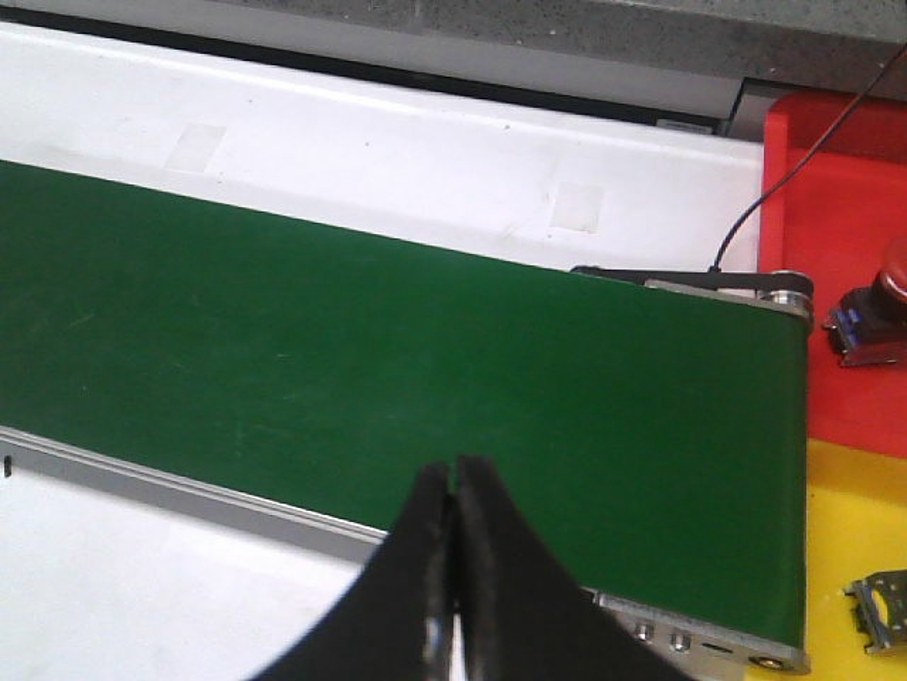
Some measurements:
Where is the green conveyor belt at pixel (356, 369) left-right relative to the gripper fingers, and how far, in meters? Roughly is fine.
0.05m left
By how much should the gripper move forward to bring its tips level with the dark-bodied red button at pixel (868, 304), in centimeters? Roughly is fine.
25cm
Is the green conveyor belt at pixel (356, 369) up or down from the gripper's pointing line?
down
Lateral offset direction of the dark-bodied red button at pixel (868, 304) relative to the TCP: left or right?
right
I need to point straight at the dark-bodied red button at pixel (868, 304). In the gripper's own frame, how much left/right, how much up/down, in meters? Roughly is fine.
0.21m right; 0.05m down
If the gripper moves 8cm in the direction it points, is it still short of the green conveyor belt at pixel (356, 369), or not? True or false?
true
